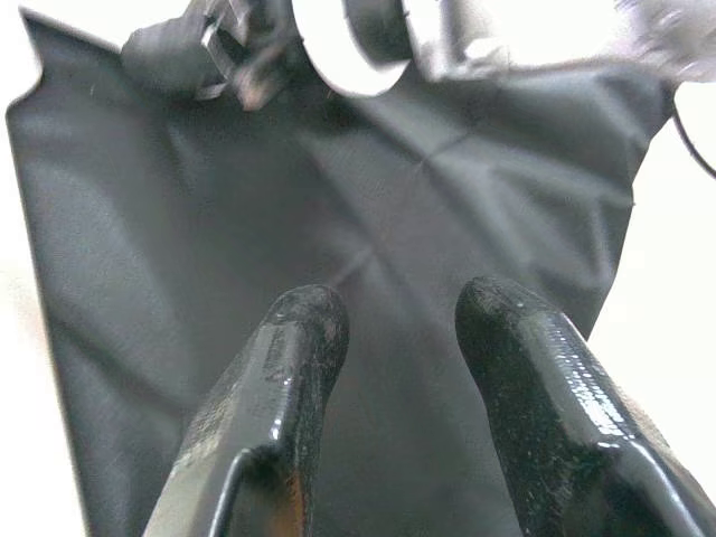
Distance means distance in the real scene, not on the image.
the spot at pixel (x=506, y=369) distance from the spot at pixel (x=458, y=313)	3 centimeters
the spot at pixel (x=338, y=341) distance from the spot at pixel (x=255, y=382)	3 centimeters
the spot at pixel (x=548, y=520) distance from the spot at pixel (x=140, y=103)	19 centimeters
